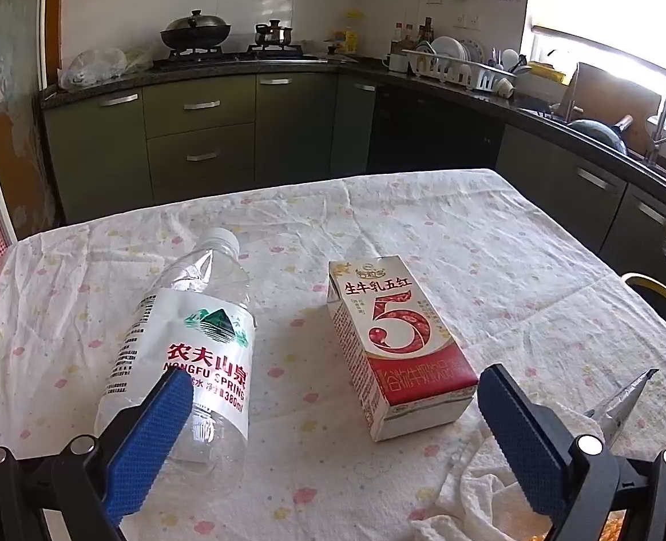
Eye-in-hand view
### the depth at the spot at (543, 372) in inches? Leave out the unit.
8.3

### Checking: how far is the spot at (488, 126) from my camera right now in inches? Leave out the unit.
36.7

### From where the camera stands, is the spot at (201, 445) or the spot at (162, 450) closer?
spot at (162, 450)

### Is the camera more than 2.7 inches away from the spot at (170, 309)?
Yep.

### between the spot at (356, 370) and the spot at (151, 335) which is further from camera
spot at (356, 370)

